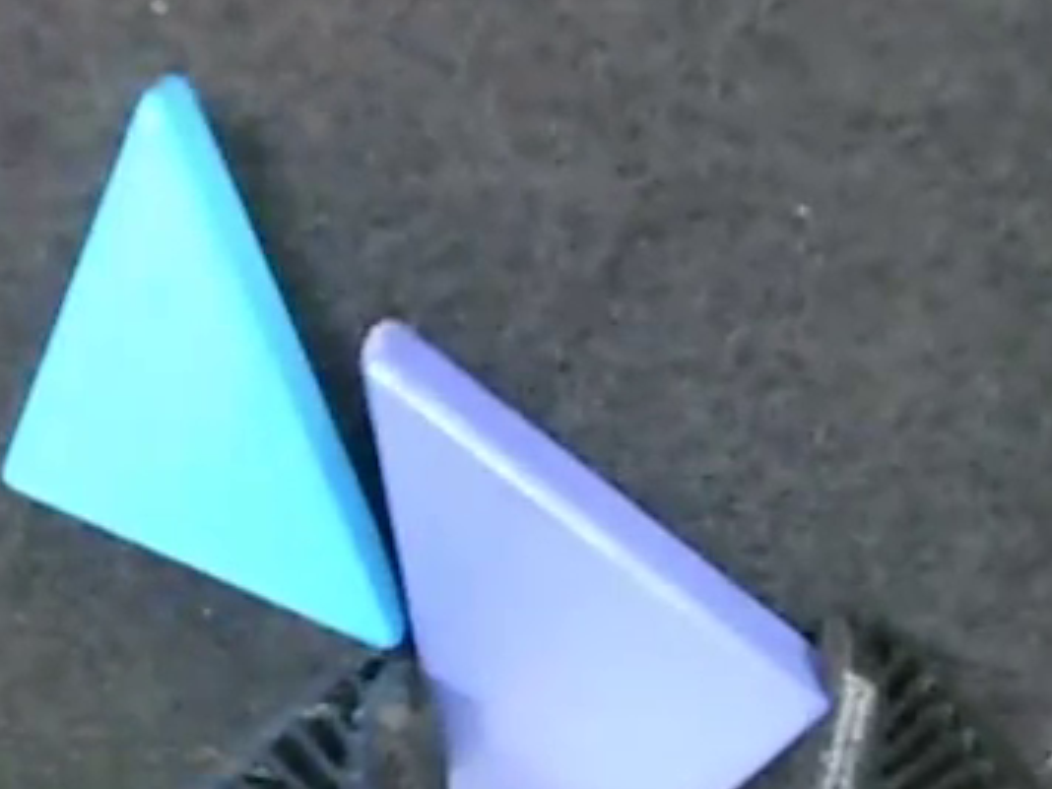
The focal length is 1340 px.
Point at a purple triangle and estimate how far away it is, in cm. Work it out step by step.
Location: (571, 633)
Edges: (420, 657), (741, 591)
Size in pixels = sqrt((741 - 420)**2 + (657 - 591)**2) = 328 px
Physical size ~ 2.9 cm
Depth = focal length * physical size / size in pixels = 1340 * 2.9 / 328 = 11.8 cm
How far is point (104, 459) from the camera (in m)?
0.11
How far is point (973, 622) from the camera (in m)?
0.12
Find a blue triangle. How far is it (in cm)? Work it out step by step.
Location: (202, 367)
Edges: (4, 474), (304, 351)
Size in pixels = sqrt((304 - 4)**2 + (474 - 351)**2) = 324 px
Physical size ~ 2.8 cm
Depth = focal length * physical size / size in pixels = 1340 * 2.8 / 324 = 11.6 cm
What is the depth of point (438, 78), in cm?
9.8
